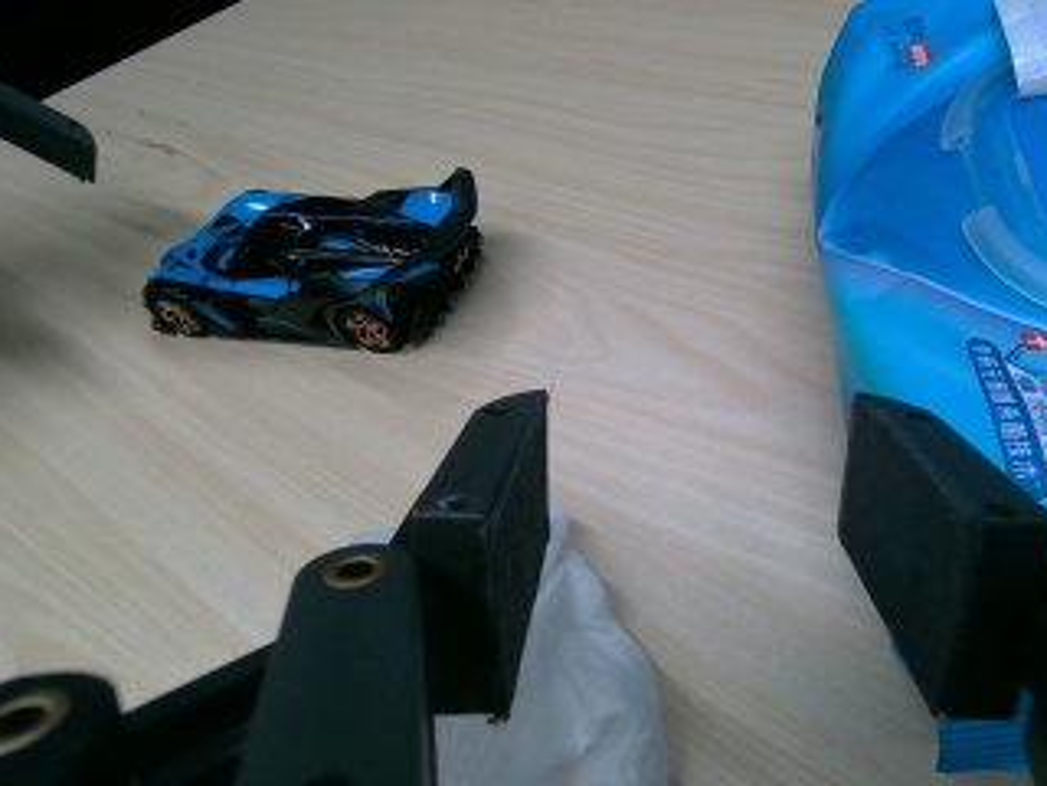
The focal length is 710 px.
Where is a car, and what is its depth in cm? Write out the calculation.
Pixel: (341, 270)
Edge pixels: (144, 291), (482, 254)
Span in pixels = sqrt((482 - 144)**2 + (291 - 254)**2) = 340 px
Actual span ~ 13.0 cm
Depth = focal length * actual span / span in pixels = 710 * 13.0 / 340 = 27.1 cm
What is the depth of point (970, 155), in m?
0.176
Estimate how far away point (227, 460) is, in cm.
23.4
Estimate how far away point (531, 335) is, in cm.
24.9
